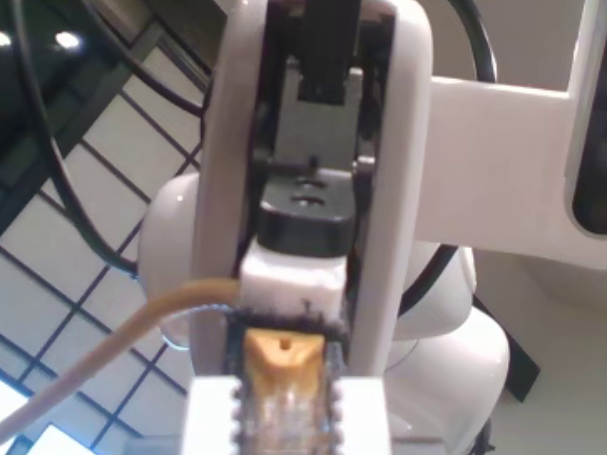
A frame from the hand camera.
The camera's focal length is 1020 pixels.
| pixel (x=99, y=104) or pixel (x=12, y=395) farther away | Pixel (x=99, y=104) |
| direct distance pixel (x=161, y=138)–pixel (x=99, y=104) | 0.23m |
| camera-to-pixel (x=42, y=325) distance | 2.80m |
| sensor-to-pixel (x=114, y=296) distance | 2.93m |
